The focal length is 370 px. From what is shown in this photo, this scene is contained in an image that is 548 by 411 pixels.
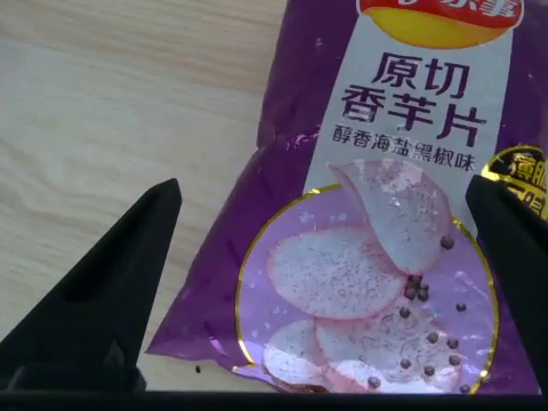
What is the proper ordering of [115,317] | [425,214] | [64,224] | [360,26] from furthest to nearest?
[64,224] > [360,26] > [425,214] > [115,317]

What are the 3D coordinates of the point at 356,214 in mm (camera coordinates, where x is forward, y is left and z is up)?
(142, -32, -3)

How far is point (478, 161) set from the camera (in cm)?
14.0

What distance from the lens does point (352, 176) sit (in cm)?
14.5

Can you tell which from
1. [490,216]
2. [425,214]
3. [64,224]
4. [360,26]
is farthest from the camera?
[64,224]

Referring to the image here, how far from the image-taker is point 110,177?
231 mm

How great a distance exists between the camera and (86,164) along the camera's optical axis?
0.235m

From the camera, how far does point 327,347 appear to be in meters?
0.139

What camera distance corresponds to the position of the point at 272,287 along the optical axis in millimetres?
148

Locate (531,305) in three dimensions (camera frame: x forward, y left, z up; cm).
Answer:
(8.2, -5.9, -2.3)

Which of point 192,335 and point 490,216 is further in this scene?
point 192,335

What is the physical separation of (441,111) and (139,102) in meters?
0.183

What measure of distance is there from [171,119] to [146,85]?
1.28 inches

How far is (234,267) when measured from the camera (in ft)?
0.506

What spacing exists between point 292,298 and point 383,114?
0.269 feet

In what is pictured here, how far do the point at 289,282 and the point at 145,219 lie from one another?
0.217 feet

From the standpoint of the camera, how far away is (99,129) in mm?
242

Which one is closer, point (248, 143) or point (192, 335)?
point (192, 335)

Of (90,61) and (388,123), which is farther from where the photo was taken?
(90,61)

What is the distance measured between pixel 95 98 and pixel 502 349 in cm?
26.1

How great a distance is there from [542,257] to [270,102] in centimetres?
13.0

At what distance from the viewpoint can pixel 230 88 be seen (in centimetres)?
24.0

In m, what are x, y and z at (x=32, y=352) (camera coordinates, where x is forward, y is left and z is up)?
(0.067, 0.041, -0.025)
